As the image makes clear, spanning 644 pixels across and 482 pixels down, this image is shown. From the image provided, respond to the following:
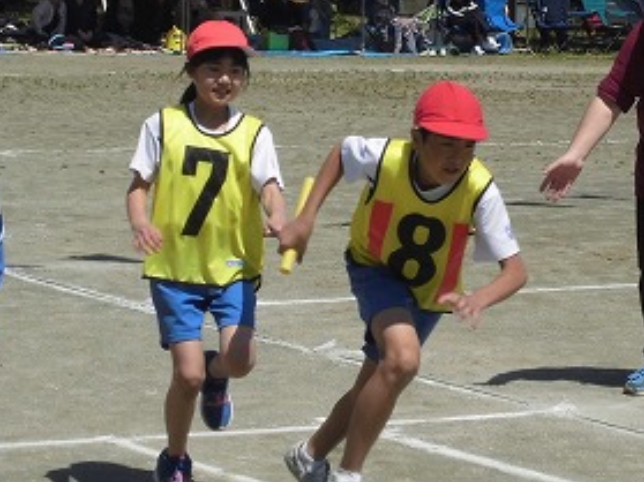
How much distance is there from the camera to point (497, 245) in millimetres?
7266

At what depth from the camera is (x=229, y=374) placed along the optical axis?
25.1 ft

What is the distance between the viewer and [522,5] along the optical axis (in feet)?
158

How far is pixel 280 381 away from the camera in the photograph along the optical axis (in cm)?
988

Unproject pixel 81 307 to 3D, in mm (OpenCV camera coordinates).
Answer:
(-1229, 342, 11698)

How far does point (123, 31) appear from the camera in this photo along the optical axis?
3823 cm

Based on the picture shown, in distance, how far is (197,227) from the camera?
24.8 ft

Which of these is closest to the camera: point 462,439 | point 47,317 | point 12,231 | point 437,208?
point 437,208

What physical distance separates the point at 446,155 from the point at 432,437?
83.0 inches

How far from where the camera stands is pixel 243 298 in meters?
7.63

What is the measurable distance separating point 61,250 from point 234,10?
2582 cm

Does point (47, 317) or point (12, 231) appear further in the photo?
point (12, 231)

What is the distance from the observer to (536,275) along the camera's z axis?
13.2m

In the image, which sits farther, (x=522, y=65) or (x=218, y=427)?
(x=522, y=65)

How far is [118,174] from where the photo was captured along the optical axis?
59.2ft

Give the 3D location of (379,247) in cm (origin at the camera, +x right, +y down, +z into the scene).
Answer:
(18, 2, 719)

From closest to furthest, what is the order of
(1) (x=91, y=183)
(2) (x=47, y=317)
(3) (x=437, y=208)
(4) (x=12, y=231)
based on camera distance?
(3) (x=437, y=208) < (2) (x=47, y=317) < (4) (x=12, y=231) < (1) (x=91, y=183)

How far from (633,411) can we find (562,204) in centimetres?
728

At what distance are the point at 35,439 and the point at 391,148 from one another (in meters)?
2.20

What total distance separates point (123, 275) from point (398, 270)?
5739 mm

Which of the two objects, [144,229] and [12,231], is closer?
[144,229]

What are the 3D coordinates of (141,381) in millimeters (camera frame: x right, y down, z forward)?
(-772, 603, 9805)

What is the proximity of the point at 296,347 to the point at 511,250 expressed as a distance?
138 inches
